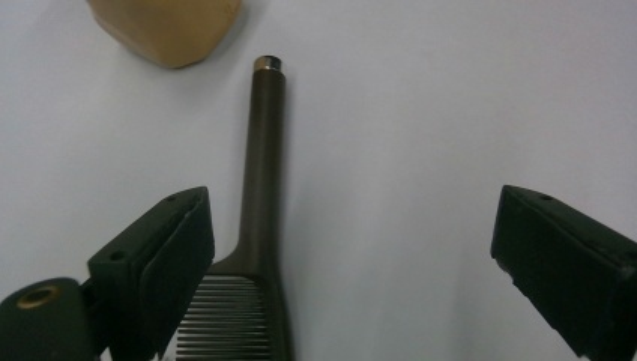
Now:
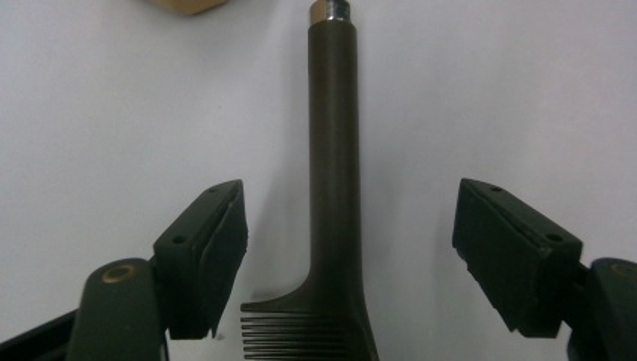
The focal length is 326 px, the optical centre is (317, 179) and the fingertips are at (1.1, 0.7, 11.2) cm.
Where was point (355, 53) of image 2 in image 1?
[284, 92]
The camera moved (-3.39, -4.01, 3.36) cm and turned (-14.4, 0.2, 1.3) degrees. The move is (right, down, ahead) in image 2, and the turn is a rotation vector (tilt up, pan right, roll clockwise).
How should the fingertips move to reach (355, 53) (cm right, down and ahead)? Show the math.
Match in image 1: (284, 92)
Lens distortion: small
With the camera's turn undone = (284, 92) rotated by (14.4, -0.2, -1.3) degrees = (276, -3)
Parallax in x = 276 - 355 = -79 px
Pixels from centre = 276 - 317 = -41 px
Depth = (focal length * move right - pixels from centre * move ahead) / parallax = (326 * (-3.39) - (-41) * 3.36) / (-79) = (-1105.14 - (-137.76)) / (-79) = -967.38 / (-79) = 12.2 cm
Right of the camera = (x - centre x) * depth / focal length = (355 - 317) * 12.2 / 326 = 1.4 cm
Down from the camera = (y - centre y) * depth / focal length = (53 - 179) * 12.2 / 326 = -4.7 cm
From the fingertips = (right, down, depth) - fingertips = (1.4, -4.7, 12.2) - (1.1, 0.7, 11.2) = (0.3, -5.4, 1.0) cm
Between the fingers? no
